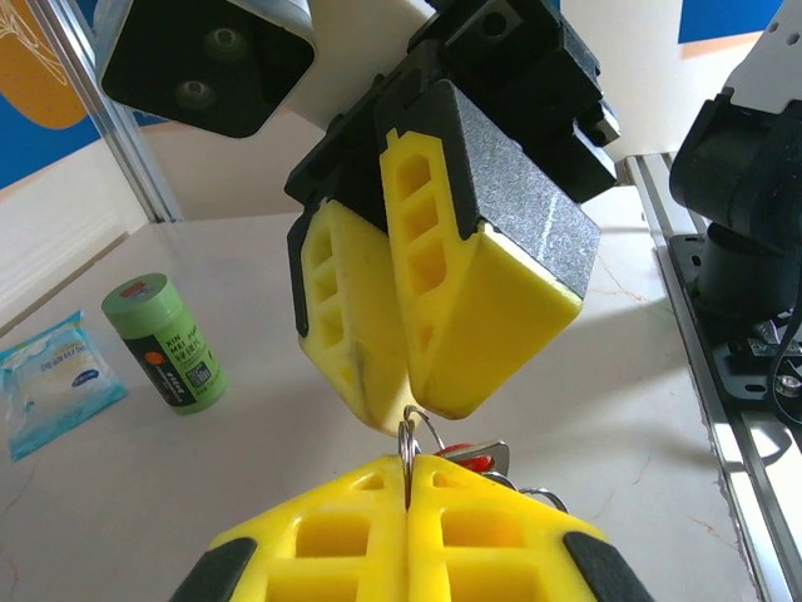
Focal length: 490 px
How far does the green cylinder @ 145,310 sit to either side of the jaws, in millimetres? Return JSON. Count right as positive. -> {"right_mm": -182}
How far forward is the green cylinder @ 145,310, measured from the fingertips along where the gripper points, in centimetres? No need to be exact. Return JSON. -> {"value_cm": 24}
